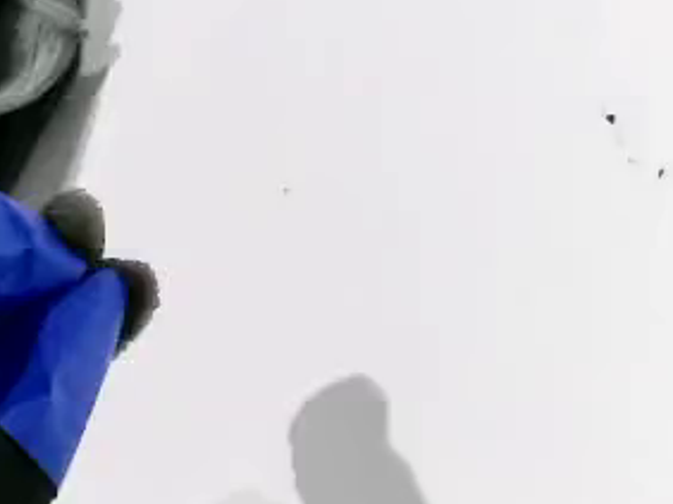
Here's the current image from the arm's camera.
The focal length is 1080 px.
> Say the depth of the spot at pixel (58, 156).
26.4 cm
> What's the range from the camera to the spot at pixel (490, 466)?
13.5 cm
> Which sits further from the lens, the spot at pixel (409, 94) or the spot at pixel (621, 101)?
the spot at pixel (409, 94)
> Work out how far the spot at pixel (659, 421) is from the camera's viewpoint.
12.0 cm
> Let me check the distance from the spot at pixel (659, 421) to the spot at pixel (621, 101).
3.8 cm
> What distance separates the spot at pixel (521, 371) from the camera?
13.5 cm
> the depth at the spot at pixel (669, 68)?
12.9 cm
